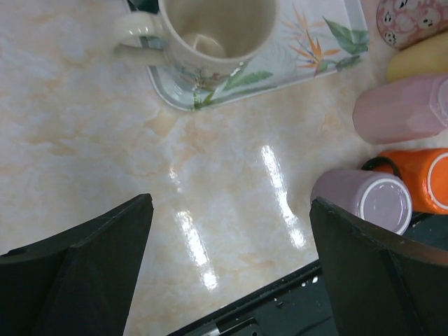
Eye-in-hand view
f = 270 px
1. From the camera's view, which of the two is not the leftmost: the orange mug at (422, 169) or the cream mug at (212, 36)?
A. the orange mug
B. the cream mug
A. the orange mug
2. If the robot's rightward approach in the camera view was meant to end in line with the orange mug at (422, 169), which error did it make, overshot or stopped short?
A. overshot
B. stopped short
B. stopped short
3. If a hook dragged the leaf-patterned tray at (320, 38) horizontally until it reached the nearer side edge of the picture, would it move right or left?
A. right
B. left
A. right
